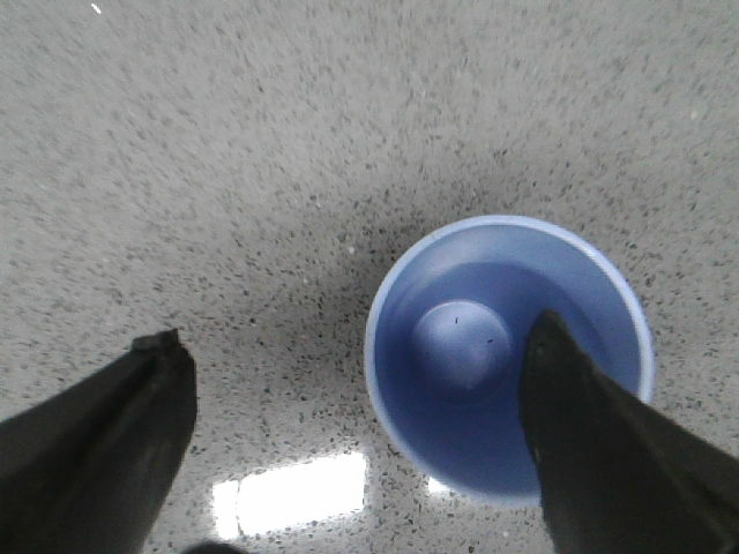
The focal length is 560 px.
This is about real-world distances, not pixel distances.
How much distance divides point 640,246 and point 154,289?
229mm

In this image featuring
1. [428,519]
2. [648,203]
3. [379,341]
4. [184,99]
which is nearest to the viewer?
[379,341]

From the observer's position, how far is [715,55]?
281mm

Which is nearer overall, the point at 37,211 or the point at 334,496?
the point at 334,496

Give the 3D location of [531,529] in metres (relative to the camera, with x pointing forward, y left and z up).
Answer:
(0.244, -0.069, -0.119)

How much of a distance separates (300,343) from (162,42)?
173 millimetres

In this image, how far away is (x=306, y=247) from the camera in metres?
0.27

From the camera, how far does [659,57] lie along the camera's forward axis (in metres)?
0.28

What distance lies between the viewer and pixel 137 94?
0.29m

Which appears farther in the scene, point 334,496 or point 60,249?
point 60,249

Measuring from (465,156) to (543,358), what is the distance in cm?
18.3

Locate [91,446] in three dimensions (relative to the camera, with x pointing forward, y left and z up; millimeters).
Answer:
(77, 38, -26)

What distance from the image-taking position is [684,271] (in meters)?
0.26

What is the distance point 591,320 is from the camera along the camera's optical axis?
0.17 metres

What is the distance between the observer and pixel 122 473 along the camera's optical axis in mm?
83

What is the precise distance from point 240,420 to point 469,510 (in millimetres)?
108

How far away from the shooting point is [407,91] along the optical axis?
0.28 m

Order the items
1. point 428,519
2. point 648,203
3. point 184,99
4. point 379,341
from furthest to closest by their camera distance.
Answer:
point 184,99 → point 648,203 → point 428,519 → point 379,341

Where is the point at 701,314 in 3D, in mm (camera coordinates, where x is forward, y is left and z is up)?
(257, -149, -28)

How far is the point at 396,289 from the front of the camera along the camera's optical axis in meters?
0.17

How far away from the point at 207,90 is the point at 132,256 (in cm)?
9.2

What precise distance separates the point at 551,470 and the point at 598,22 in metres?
0.26

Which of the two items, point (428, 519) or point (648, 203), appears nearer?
point (428, 519)
